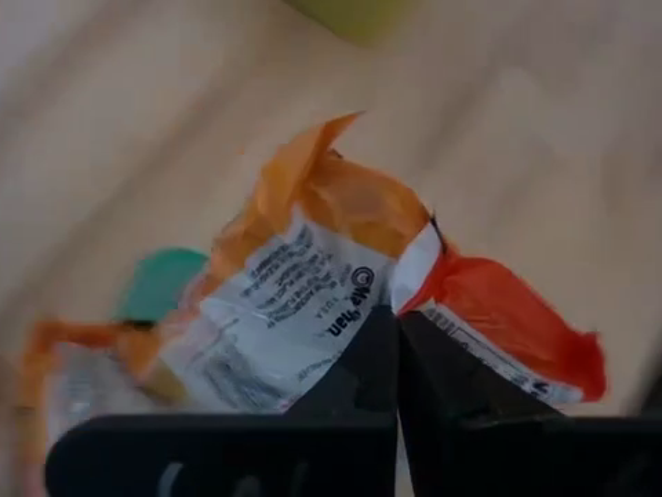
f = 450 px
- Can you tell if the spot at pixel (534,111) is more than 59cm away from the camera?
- No.
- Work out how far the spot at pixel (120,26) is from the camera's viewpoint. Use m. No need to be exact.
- 0.27m.
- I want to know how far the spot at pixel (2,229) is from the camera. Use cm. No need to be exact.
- 24cm.
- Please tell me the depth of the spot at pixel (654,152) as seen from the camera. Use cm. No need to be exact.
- 31cm.
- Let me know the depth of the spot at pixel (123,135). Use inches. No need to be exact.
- 10in.
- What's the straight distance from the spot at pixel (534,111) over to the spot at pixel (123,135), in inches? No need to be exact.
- 10in.
